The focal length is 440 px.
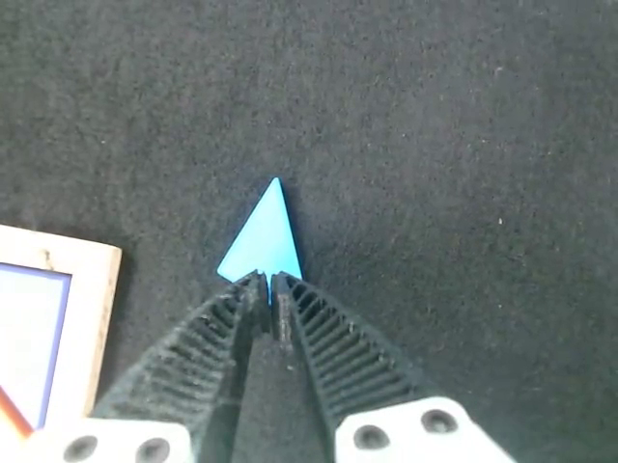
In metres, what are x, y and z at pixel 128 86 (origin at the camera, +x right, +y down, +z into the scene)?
(-0.056, -0.045, 0.141)

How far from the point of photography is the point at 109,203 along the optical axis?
0.141 metres

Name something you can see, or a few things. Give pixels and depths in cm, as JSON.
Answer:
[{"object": "small light-blue triangle", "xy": [266, 236], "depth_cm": 14.0}]

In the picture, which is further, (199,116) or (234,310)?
(199,116)

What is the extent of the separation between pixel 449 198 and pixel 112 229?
11.2 centimetres

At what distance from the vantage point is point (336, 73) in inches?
5.73

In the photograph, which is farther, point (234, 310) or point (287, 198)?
point (287, 198)

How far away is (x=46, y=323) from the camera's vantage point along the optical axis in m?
0.139

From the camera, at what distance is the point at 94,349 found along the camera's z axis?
140 mm

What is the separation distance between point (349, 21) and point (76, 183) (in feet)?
0.338

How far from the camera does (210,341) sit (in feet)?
0.318

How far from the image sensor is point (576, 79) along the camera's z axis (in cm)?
15.2

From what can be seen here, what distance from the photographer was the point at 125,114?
0.463ft

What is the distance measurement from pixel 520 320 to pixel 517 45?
9.4 cm

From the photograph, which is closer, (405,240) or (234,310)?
(234,310)

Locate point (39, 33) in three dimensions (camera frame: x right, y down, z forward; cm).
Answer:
(-8.4, -6.1, 13.9)

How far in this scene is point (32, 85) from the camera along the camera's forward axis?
139 millimetres

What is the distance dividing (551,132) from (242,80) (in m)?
0.106
